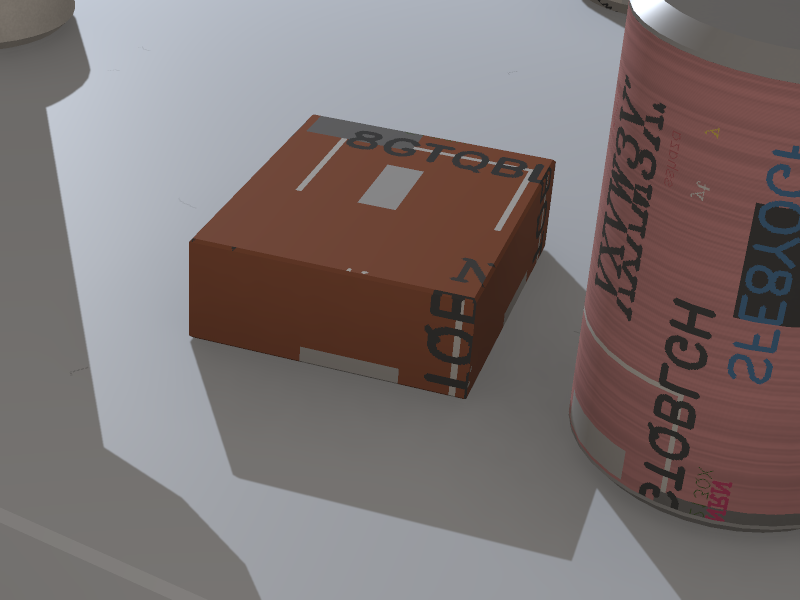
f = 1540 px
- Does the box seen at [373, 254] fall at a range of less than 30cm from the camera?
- no
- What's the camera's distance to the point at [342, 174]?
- around 41cm
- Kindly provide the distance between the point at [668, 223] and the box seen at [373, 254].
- around 9cm
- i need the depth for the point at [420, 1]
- around 63cm
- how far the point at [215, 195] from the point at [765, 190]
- around 21cm
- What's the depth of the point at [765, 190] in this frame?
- around 29cm
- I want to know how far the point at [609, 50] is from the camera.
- around 59cm
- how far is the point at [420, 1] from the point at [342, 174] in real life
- around 23cm
